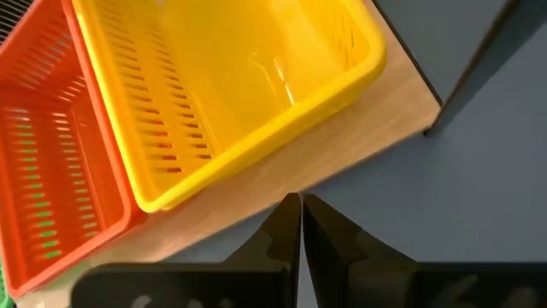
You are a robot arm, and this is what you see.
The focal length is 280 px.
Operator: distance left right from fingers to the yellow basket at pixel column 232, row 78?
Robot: Close to 1.5 in left.
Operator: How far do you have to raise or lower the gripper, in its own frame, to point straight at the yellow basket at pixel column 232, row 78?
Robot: Move 1.6 in up.
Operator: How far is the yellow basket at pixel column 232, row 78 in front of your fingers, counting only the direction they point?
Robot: Estimated 3.6 in.
